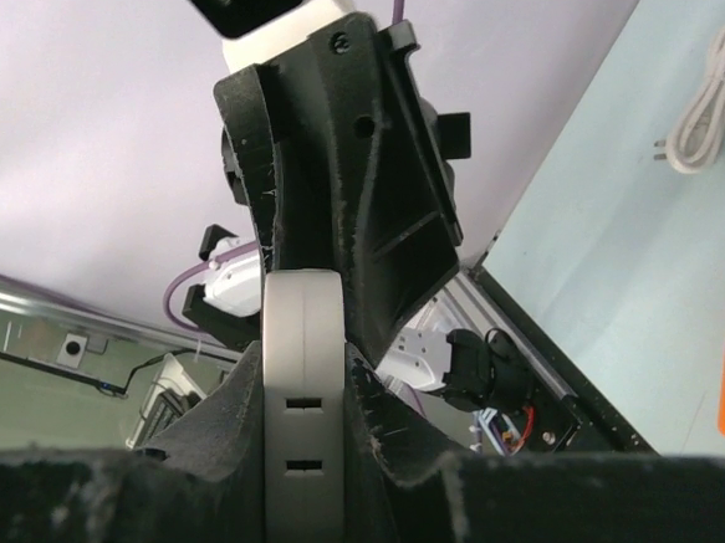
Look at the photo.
Point (100, 249) and point (692, 60): which one is nearer to the camera?
point (692, 60)

What distance is point (332, 86) from the camera at? I need it in inches. Leave out the unit.
7

Let me know whether point (499, 234) is farther from the camera than 30 in. (Y/N)
Y

Estimate the distance that separates point (692, 60) and point (100, 249). I need it in inches. Leave out the unit.
33

